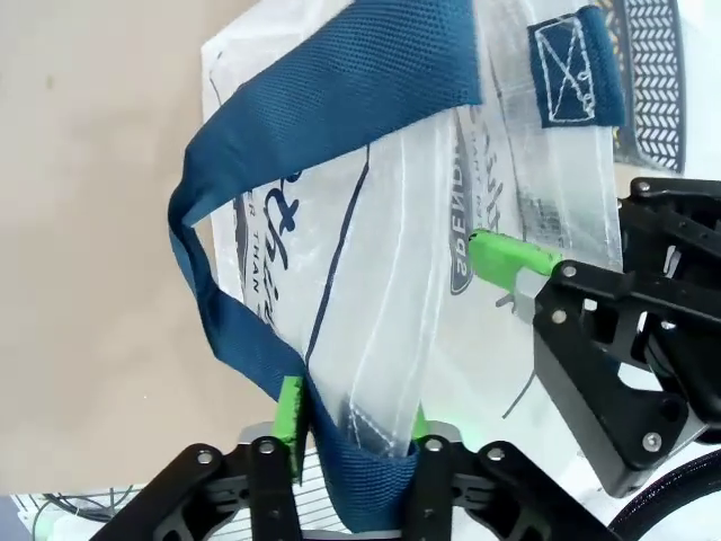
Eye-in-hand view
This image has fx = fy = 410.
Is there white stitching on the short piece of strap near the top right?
Yes, it has white stitching on it.
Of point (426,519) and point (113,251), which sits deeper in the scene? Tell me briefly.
Of point (426,519) and point (113,251), the one sitting further away is point (113,251).
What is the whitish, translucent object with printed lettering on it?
A reusable shopping bag
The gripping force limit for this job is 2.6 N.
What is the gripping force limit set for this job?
The gripping force limit is 2.6 N.
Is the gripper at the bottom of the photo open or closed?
It is partly open, with its green-tipped fingers apart on either side of the bag's strap.
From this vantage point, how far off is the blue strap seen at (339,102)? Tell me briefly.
The estimated depth of the blue strap seen at (339,102) from the camera is 3.6 inches.
